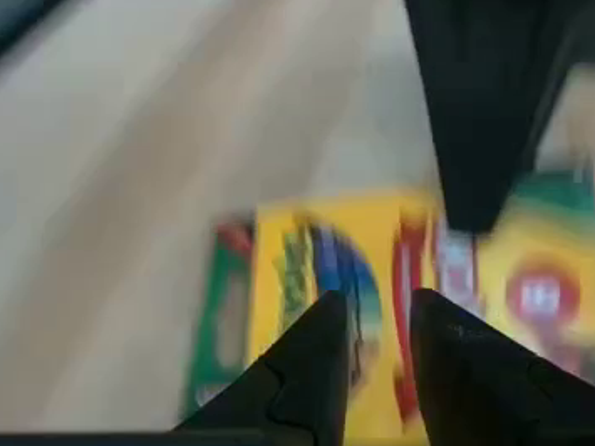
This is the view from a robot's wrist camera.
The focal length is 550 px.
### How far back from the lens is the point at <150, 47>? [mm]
249

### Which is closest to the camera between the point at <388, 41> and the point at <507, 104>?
point at <507, 104>

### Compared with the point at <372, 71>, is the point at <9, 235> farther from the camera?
No

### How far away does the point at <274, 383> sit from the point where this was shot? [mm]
69

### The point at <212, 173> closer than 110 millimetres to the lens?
No

